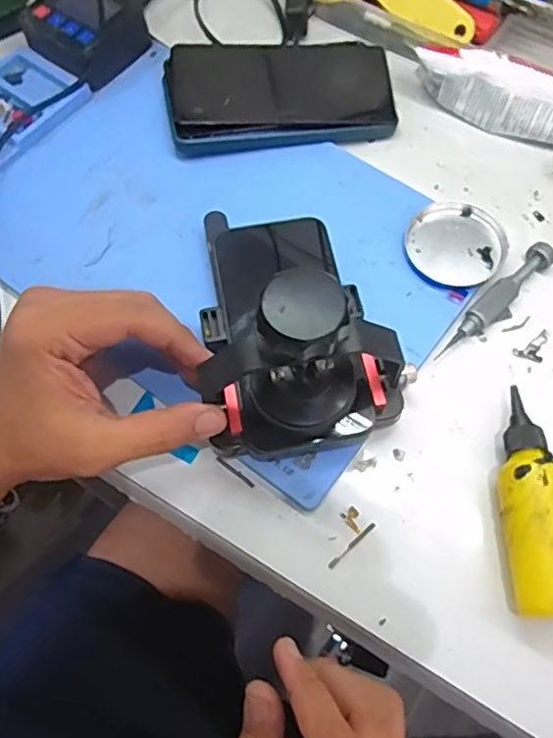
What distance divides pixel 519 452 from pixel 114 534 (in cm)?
37.8

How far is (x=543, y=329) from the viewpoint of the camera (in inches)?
14.77

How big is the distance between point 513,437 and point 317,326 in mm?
145

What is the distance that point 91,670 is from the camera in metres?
0.440

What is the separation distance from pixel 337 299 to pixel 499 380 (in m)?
0.156

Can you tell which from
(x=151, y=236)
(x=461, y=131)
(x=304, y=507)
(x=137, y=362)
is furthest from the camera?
(x=461, y=131)

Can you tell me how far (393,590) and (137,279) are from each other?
0.794 ft

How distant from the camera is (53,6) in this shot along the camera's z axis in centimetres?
45.7

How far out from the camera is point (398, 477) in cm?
33.8

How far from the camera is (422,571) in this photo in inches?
12.41

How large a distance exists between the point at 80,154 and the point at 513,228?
30.2 cm

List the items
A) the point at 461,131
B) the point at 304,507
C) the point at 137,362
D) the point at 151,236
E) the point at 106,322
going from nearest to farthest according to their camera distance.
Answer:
the point at 106,322
the point at 304,507
the point at 137,362
the point at 151,236
the point at 461,131

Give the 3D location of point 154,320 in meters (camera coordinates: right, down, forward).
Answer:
(-0.058, -0.023, 0.293)

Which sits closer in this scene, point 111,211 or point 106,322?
point 106,322

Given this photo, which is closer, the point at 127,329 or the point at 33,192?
the point at 127,329

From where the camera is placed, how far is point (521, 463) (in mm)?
308

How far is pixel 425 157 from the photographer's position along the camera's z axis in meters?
0.439

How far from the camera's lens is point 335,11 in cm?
49.1

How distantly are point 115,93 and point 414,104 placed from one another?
0.732ft

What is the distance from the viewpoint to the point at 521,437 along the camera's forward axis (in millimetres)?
322

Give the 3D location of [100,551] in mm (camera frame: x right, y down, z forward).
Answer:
(-159, 165, 544)

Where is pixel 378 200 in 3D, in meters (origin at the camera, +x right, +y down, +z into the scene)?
(0.071, -0.115, 0.417)
